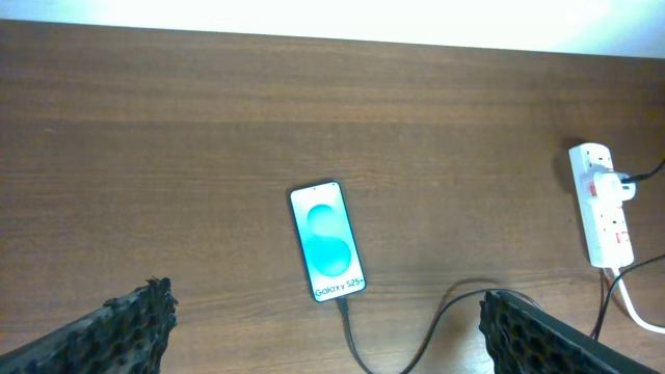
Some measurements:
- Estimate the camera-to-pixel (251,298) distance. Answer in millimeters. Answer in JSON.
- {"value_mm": 449}
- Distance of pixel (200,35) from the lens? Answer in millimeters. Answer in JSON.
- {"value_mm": 516}
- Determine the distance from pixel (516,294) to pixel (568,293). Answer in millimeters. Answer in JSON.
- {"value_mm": 95}
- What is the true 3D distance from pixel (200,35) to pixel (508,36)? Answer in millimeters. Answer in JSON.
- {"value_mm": 520}
